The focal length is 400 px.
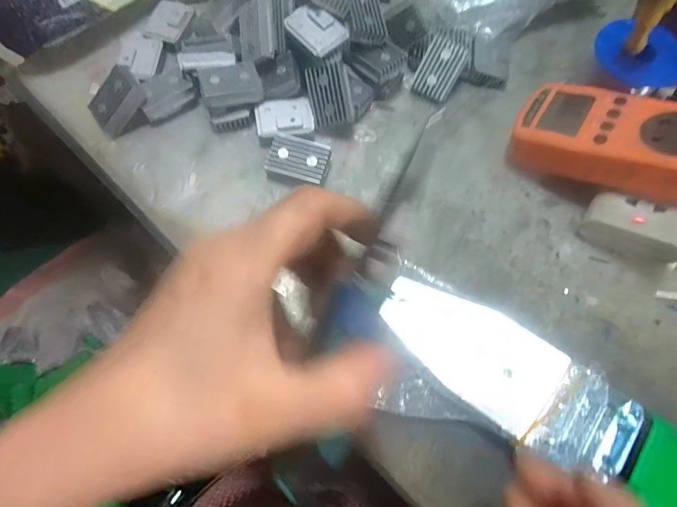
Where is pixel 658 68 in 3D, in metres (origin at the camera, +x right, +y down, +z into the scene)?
(0.235, -0.136, 0.295)

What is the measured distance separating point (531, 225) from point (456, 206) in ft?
0.20

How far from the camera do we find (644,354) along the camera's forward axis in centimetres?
27.8

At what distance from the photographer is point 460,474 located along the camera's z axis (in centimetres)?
24.3

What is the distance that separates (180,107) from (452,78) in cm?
23.0

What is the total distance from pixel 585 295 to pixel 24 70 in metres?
0.49

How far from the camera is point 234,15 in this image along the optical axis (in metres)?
0.33

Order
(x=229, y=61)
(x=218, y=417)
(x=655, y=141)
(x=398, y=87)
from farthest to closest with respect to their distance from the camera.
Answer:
1. (x=398, y=87)
2. (x=229, y=61)
3. (x=655, y=141)
4. (x=218, y=417)

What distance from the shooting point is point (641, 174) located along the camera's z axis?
26.9 centimetres

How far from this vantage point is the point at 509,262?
29.9 cm

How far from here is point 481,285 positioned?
292mm

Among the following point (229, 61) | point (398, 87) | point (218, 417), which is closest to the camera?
point (218, 417)

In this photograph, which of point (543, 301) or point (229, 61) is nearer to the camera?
point (543, 301)

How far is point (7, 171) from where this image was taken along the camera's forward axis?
1.17 meters

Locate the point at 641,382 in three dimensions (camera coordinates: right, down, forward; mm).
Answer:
(203, 87, 269)

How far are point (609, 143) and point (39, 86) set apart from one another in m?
0.45

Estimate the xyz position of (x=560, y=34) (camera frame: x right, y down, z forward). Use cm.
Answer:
(21.5, -21.2, 38.9)

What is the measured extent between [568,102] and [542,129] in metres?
0.04

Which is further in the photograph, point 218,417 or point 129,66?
point 129,66

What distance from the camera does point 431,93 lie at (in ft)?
1.13

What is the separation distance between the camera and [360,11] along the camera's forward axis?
1.043 ft

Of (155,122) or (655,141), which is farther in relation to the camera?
(155,122)

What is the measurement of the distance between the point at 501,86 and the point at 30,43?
396mm
